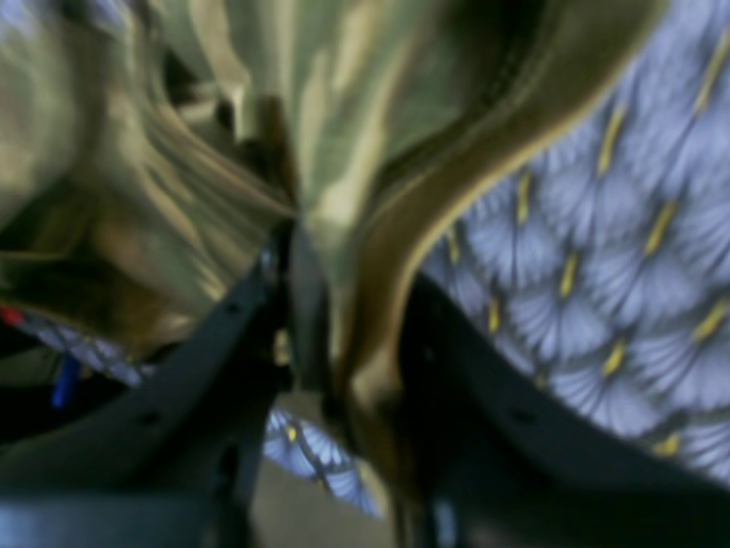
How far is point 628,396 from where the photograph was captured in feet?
0.467

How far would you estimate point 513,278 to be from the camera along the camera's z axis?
0.492 ft

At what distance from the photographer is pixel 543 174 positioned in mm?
141

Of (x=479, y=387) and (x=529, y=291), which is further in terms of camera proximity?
(x=529, y=291)

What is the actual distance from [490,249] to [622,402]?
0.217 ft

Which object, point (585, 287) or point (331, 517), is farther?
point (331, 517)

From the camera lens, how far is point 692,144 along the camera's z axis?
0.124 metres

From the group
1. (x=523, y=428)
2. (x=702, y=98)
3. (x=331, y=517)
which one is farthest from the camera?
(x=331, y=517)

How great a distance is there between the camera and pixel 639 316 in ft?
0.451

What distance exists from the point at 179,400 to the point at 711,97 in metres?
0.152

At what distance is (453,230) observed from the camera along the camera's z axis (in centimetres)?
15.6

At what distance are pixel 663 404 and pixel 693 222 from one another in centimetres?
5.8

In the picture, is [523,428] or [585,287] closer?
[523,428]

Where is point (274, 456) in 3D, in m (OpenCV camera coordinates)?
(-0.044, 0.088, 0.198)

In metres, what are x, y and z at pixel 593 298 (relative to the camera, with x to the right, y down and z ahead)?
(0.075, 0.008, 0.142)

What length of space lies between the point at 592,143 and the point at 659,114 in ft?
0.058

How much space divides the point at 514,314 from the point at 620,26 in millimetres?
91

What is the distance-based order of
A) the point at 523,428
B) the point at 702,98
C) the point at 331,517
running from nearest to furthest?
1. the point at 523,428
2. the point at 702,98
3. the point at 331,517

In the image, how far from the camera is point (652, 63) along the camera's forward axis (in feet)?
0.403

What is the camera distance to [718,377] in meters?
0.132

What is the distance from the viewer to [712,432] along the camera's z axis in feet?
0.442

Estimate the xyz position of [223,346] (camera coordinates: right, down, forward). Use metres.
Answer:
(-0.025, 0.013, 0.073)

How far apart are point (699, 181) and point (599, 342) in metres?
0.056
